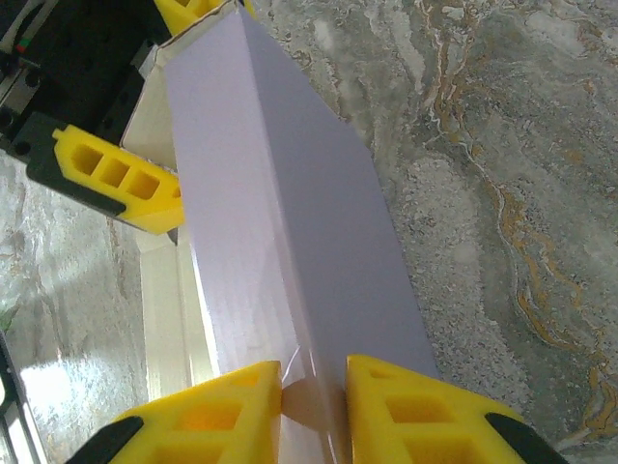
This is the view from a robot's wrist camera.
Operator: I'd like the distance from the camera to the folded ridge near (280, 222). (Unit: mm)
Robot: ~106 millimetres
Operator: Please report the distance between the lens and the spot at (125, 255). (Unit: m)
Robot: ~0.354 metres
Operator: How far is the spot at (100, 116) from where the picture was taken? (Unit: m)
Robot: ~0.188 metres
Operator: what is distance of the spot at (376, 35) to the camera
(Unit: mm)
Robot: ~270 millimetres
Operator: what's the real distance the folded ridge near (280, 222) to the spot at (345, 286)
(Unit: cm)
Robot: ~3.6 centimetres
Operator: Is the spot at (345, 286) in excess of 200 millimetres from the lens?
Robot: No
